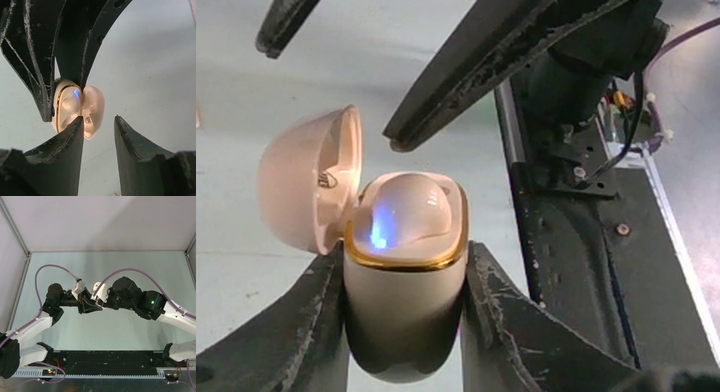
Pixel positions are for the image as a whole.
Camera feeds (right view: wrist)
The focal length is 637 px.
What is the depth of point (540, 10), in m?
0.10
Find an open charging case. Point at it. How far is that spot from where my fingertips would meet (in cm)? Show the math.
Where the fingertips would meet: pixel (410, 257), depth ≈ 14.9 cm
Open charging case: pixel (407, 316), depth ≈ 11.1 cm
Forward = object depth − fingertip depth = 11.1 − 14.9 = -3.8 cm
Right of the fingertips ≈ 0.0 cm
Down from the fingertips ≈ 0.5 cm
Straight-line distance = √(forward² + right² + down²) = √((-3.8)² + 0.0² + 0.5²) = 3.8 cm
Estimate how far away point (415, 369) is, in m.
0.12
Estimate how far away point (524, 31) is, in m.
0.11
